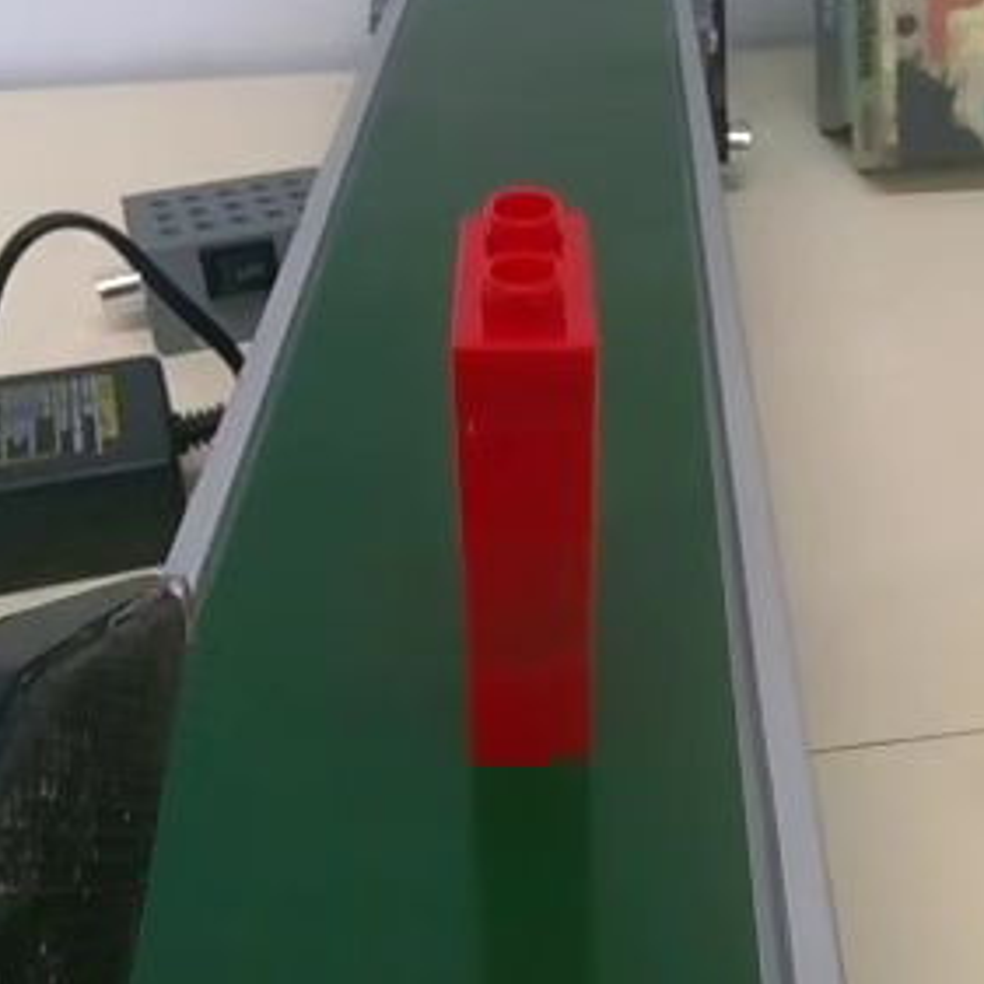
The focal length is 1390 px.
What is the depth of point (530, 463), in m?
0.16
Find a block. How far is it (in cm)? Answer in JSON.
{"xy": [523, 348], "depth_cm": 15.2}
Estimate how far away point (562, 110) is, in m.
0.38
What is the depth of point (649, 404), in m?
0.26
